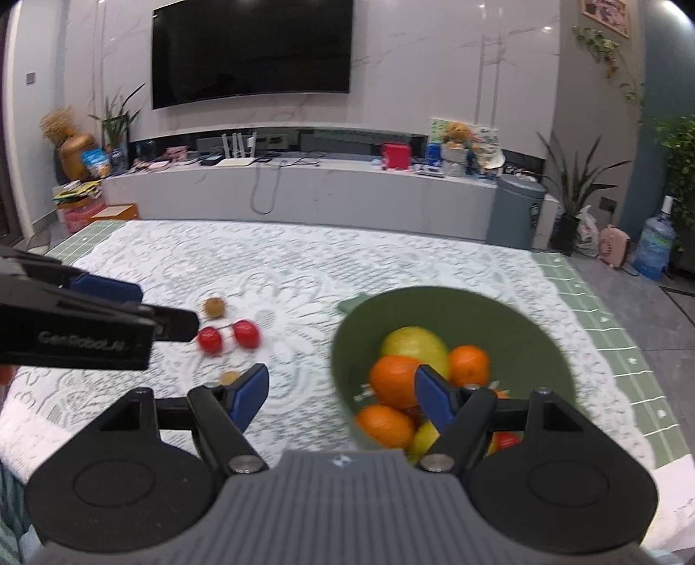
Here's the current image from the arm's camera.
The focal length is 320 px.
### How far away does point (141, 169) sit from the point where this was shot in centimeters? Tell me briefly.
168.3 centimeters from the camera.

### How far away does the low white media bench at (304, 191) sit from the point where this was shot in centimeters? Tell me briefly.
160.5 centimeters from the camera.

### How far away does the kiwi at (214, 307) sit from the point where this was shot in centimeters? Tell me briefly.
37.0 centimeters from the camera.

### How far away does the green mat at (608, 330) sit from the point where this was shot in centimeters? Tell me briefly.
37.8 centimeters from the camera.

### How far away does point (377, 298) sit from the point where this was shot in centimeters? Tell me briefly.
28.7 centimeters from the camera.

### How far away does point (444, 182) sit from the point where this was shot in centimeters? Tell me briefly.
150.3 centimeters from the camera.

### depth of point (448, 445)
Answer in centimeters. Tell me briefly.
Looks like 6.2 centimeters.

